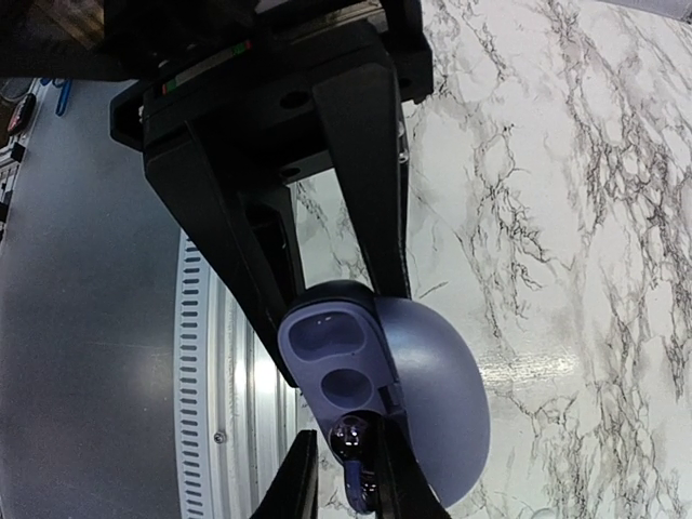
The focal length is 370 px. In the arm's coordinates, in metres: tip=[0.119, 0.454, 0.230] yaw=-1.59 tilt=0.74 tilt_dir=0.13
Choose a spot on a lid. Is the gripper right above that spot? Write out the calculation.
Lid: pixel (433, 400)
Going straight down, the gripper lands at: (374, 387)
Gap right in the image ≈ 0.022 m
Gap up in the image ≈ 0.015 m, ignoring height (the point only appears below the landing spot because of the viewpoint)
Image right, in the arm's axes = (cos(yaw), sin(yaw)) = (cos(-1.59), sin(-1.59)) = (-0.019, -1.000)
Image up, in the arm's axes = (-sin(yaw), cos(yaw)) = (1.000, -0.019)
Move = gap right × image right + gap up × image up = 0.022 × (-0.019, -1.000) + 0.015 × (1.000, -0.019) = (0.015, -0.022) m
New position = tip + move = (0.119, 0.454) + (0.015, -0.022) = (0.134, 0.432) m
Length of the move = √(0.015² + (-0.022)²) = 0.027 m
Lined up (within 0.02 m)? 0.027 ≥ 0.02, so no
